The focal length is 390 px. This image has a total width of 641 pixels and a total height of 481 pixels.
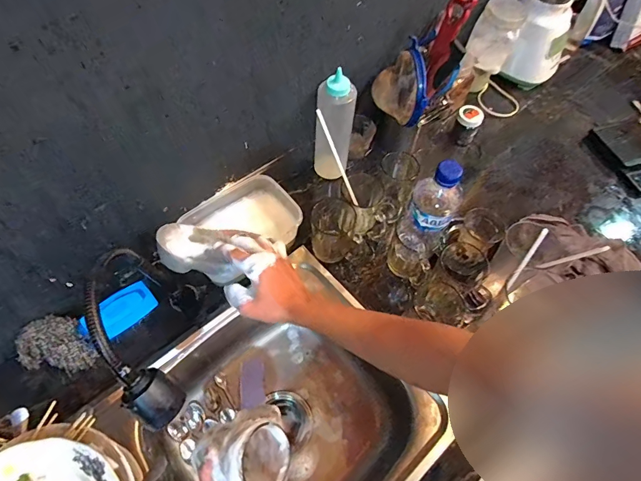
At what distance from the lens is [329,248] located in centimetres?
70.6

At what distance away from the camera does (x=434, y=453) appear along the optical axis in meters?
0.576

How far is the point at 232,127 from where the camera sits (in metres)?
0.608

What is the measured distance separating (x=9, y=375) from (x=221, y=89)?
0.582 m

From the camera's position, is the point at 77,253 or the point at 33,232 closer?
the point at 33,232

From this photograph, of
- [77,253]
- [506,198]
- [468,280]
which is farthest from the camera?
[506,198]

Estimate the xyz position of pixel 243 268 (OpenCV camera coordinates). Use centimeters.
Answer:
(-10.4, 3.7, 51.7)

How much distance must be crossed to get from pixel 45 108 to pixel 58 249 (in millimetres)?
220

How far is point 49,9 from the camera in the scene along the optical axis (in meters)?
0.348

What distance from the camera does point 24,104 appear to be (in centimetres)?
38.3

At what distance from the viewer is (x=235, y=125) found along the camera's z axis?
2.013 ft

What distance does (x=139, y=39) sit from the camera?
42.1 centimetres

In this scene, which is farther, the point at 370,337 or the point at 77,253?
the point at 77,253

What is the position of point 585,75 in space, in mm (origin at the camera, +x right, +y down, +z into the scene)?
(751, -468, 1091)

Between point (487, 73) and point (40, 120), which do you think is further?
point (487, 73)

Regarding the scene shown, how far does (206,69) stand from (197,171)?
17.3 cm

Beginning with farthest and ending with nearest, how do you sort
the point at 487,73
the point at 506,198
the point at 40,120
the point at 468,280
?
the point at 487,73
the point at 506,198
the point at 468,280
the point at 40,120

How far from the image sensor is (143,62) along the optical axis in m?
0.442

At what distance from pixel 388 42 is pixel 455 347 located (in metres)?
0.597

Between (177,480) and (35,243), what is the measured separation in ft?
1.383

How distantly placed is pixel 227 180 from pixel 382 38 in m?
0.401

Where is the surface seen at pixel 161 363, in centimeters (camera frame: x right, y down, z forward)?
(-25.7, 19.9, 62.2)

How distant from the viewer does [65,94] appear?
1.326 ft
